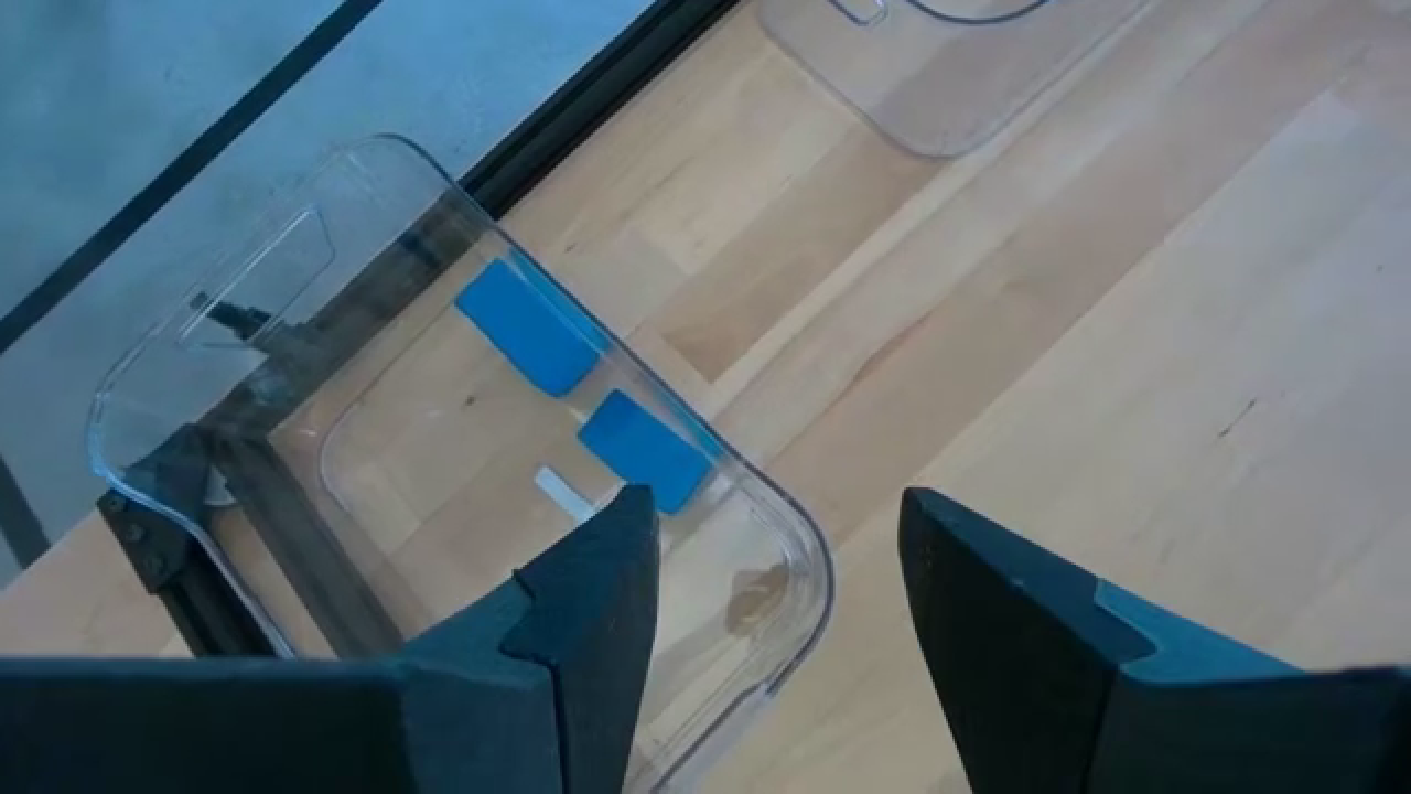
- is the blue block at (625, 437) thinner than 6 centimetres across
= yes
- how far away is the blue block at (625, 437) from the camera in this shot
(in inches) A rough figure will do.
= 13
